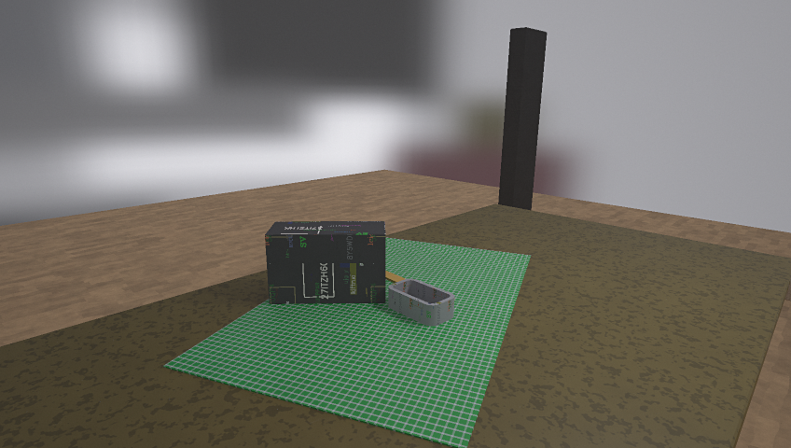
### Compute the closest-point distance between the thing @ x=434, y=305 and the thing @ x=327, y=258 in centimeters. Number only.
0.6

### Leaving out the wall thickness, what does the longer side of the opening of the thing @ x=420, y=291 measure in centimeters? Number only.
7.6

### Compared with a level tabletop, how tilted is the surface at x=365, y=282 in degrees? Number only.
90

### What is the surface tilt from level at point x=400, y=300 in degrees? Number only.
89

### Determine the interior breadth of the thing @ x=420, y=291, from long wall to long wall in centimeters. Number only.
3.9

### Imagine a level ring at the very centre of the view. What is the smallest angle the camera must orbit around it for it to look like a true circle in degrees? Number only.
75

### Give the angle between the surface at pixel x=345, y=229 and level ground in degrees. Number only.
0

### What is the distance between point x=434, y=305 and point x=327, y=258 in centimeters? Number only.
15.6

